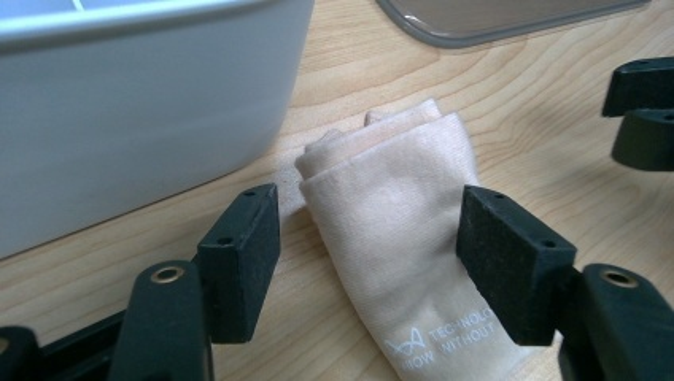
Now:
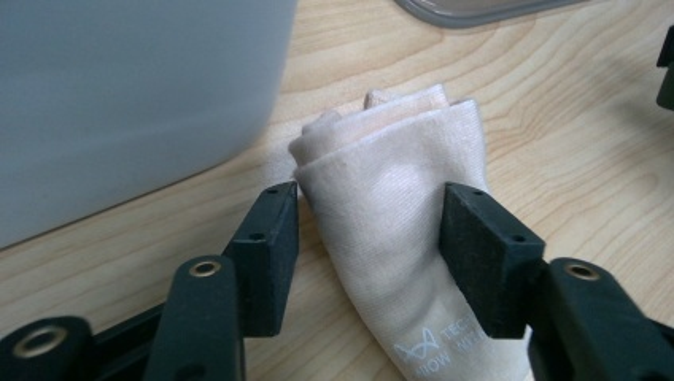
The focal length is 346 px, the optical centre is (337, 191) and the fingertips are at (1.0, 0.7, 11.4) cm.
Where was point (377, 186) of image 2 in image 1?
[367, 200]
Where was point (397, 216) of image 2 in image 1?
[387, 226]
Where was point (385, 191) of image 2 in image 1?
[374, 204]
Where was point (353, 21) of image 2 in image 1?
[356, 42]
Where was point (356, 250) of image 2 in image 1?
[350, 255]
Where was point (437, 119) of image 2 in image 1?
[429, 131]
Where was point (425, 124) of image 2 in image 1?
[417, 138]
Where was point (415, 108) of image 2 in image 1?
[409, 123]
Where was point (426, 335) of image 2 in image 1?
[414, 335]
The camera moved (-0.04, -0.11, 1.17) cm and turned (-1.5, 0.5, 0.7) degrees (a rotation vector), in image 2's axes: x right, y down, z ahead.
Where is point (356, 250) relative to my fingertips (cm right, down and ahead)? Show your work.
Same point in image 1: (350, 255)
Lens distortion: small
With the camera's turn undone = (350, 255) rotated by (1.5, -0.5, -0.7) degrees = (348, 246)
Parallax in x = 348 − 356 = -8 px, too small to triangulate
Depth by eye ≈ 8.6 cm
Right of the camera = (x − centre x) × depth / focal length = (356 − 337) × 8.6 / 346 = 0.5 cm
Down from the camera = (y − centre y) × depth / focal length = (250 − 191) × 8.6 / 346 = 1.5 cm
Offset = (right, down, depth) − fingertips = (0.5, 1.5, 8.6) − (1.0, 0.7, 11.4) = (-0.5, 0.8, -2.8) cm
If I closed now, would that point be between the fingertips? maybe
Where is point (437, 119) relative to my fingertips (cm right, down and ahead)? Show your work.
Same point in image 1: (429, 131)
Lens distortion: small
With the camera's turn undone = (429, 131) rotated by (1.5, -0.5, -0.7) degrees = (425, 121)
Parallax in x = 425 − 437 = -12 px
Pixels from centre = 425 − 337 = 88 px
Depth = (focal length × move right − pixels from centre × move ahead) / parallax = (346 × (-0.04) − 88 × 1.17) / (-12) = (-13.84 − 102.96) / (-12) = -116.8 / (-12) = 9.7 cm
Right of the camera = (x − centre x) × depth / focal length = (437 − 337) × 9.7 / 346 = 2.8 cm
Down from the camera = (y − centre y) × depth / focal length = (119 − 191) × 9.7 / 346 = -2.0 cm
Offset = (right, down, depth) − fingertips = (2.8, -2.0, 9.7) − (1.0, 0.7, 11.4) = (1.8, -2.7, -1.7) cm
If I closed now, would that point be between the fingertips? no
